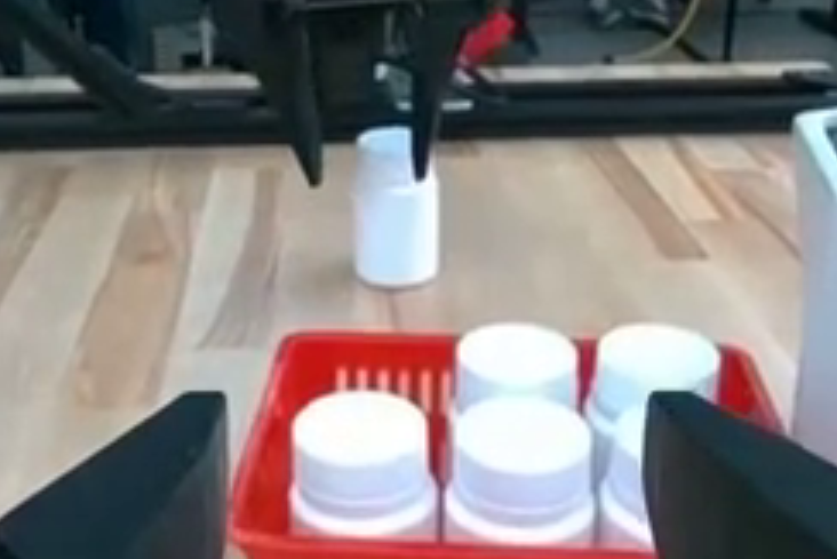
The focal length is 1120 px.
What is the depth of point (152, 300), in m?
0.533
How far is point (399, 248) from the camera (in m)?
0.537
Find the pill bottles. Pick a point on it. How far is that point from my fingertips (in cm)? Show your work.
Where the fingertips would meet: at (470, 456), depth ≈ 10.9 cm
Pill bottles: at (365, 464), depth ≈ 27.8 cm
Ahead = object depth - fingertip depth = 27.8 - 10.9 = 16.9 cm
Right of the fingertips ≈ -1.0 cm
Down from the fingertips ≈ 3.1 cm
Total distance = √(ahead² + right² + down²) = √(16.9² + (-1.0)² + 3.1²) = 17.2 cm
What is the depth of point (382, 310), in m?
0.520
